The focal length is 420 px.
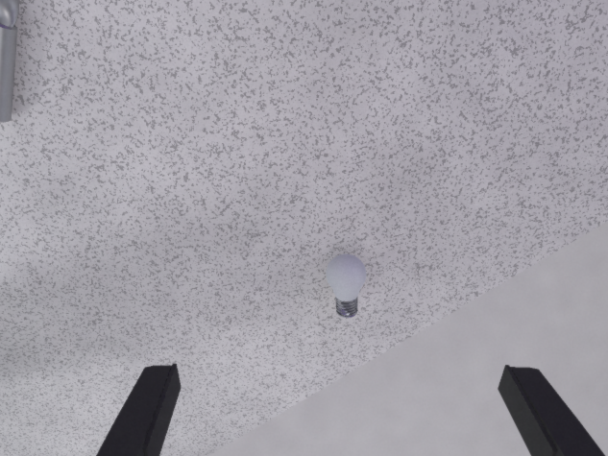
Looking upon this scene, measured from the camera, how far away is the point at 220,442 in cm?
29.8

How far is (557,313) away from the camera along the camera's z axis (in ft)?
3.623

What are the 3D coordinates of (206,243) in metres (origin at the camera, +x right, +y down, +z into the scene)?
(-0.050, 0.008, 0.216)

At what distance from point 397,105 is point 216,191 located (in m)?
0.091

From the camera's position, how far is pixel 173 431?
290 millimetres

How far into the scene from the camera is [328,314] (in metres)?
0.243

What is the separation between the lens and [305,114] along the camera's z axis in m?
0.186

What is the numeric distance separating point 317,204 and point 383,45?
0.076 m

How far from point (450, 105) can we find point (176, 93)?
118mm

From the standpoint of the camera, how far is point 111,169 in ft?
0.637

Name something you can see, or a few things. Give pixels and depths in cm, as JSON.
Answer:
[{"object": "bulb", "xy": [346, 282], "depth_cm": 20.7}]

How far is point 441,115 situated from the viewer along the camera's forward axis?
189 mm

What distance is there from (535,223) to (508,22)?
0.100 metres

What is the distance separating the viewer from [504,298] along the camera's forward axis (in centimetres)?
107.1

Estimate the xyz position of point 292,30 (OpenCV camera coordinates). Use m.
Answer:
(-0.005, -0.078, 0.169)
